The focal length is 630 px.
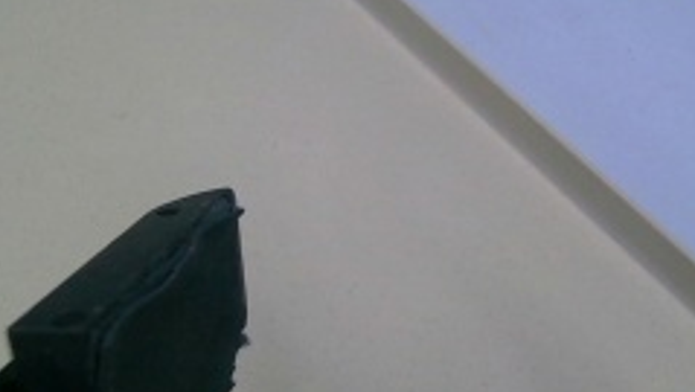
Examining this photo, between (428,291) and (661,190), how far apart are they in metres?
0.115

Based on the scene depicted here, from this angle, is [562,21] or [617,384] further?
[562,21]

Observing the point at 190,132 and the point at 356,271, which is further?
the point at 190,132

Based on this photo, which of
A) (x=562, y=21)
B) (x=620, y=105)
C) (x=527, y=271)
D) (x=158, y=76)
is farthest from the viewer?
(x=562, y=21)

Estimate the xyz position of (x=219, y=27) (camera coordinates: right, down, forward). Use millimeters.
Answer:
(-45, -61, 235)

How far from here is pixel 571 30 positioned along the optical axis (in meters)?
0.294

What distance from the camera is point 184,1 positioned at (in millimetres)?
241

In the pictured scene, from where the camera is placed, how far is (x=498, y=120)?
0.748 feet

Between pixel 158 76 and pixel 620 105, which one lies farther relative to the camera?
pixel 620 105

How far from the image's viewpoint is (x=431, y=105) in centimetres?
23.1

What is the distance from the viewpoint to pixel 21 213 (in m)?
0.172

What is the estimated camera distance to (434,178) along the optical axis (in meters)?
0.208

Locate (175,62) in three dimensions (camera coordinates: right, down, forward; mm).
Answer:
(-55, -44, 219)

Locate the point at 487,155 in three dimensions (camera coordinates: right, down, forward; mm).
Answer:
(50, -14, 220)

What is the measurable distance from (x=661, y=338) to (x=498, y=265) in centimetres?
5.5

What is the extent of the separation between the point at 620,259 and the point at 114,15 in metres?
0.190

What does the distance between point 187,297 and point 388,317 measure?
10.0 centimetres

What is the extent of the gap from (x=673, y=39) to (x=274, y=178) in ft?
0.785

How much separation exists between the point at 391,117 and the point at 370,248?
0.058 metres

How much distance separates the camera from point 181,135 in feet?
0.652

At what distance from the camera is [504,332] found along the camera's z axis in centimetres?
17.4

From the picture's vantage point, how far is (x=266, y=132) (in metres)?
0.207

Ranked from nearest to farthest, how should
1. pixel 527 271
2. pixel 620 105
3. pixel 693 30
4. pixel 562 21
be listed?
pixel 527 271
pixel 620 105
pixel 562 21
pixel 693 30
